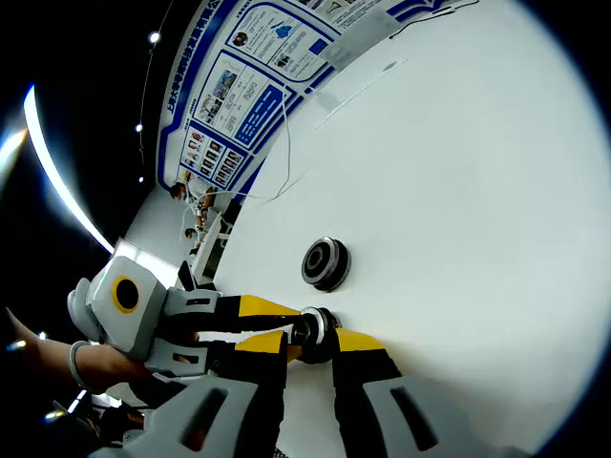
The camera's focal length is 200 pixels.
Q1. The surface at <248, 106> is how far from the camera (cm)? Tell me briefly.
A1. Close to 200.8 cm.

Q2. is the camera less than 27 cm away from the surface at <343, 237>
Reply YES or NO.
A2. YES

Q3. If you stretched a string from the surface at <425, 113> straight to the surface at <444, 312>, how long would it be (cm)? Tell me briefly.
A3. The distance is about 19.3 cm.

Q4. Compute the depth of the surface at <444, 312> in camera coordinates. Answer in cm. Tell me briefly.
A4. The depth is 8.2 cm.

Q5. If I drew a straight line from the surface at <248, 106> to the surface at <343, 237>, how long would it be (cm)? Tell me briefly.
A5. Roughly 253.2 cm.

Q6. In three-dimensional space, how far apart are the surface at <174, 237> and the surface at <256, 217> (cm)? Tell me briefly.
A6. They're about 423.8 cm apart.

